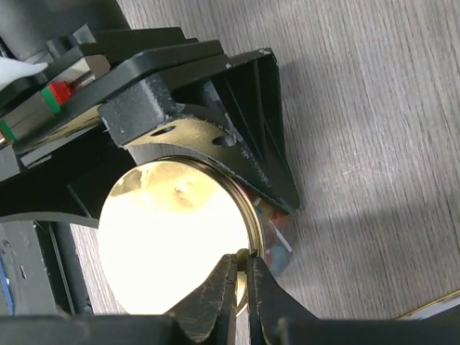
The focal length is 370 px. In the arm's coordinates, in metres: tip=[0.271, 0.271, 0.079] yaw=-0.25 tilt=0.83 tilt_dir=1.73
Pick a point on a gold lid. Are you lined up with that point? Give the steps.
Gold lid: at (174, 215)
Spot straight below the gripper: (283, 243)
Gap right in the picture ≈ -0.032 m
Gap up in the picture ≈ 0.019 m
Picture right, in the arm's axes = (cos(yaw), sin(yaw)) = (cos(-0.25), sin(-0.25)) = (0.969, -0.247)
Picture up, in the arm's axes = (-sin(yaw), cos(yaw)) = (0.247, 0.969)
Move = gap right × picture right + gap up × picture up = -0.032 × (0.969, -0.247) + 0.019 × (0.247, 0.969) = (-0.026, 0.026) m
Target = tip + move = (0.271, 0.271) + (-0.026, 0.026) = (0.245, 0.297) m
Length of the move = √((-0.026)² + 0.026²) = 0.037 m
Lined up (within 0.02 m)? 0.037 ≥ 0.02, so no
